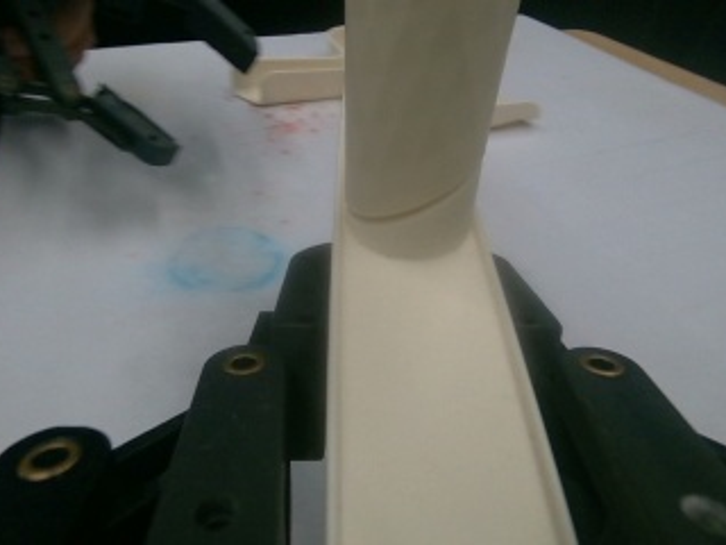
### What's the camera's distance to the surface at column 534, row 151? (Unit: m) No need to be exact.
0.31m

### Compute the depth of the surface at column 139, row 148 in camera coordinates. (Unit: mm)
215mm

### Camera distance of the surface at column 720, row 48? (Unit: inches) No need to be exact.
48in

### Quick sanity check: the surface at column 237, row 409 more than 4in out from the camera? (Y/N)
N

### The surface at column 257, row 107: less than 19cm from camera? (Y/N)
N

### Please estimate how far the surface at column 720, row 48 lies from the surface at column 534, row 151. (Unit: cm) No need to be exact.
129cm

